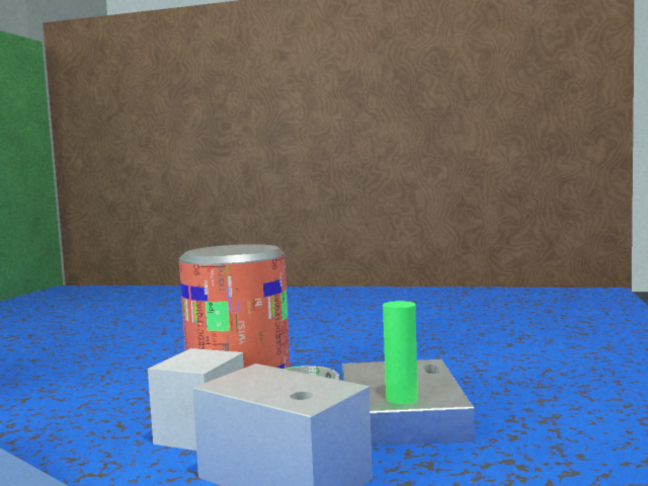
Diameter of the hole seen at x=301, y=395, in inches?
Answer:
0.5 inches
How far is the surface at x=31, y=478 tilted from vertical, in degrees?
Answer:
71 degrees
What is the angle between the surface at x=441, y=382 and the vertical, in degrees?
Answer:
90 degrees
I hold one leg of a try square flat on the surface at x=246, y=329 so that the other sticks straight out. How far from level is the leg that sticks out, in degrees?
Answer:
0 degrees
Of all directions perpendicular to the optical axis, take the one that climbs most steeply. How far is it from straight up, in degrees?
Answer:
6 degrees
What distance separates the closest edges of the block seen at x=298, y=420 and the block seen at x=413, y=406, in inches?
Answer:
1.0 inches
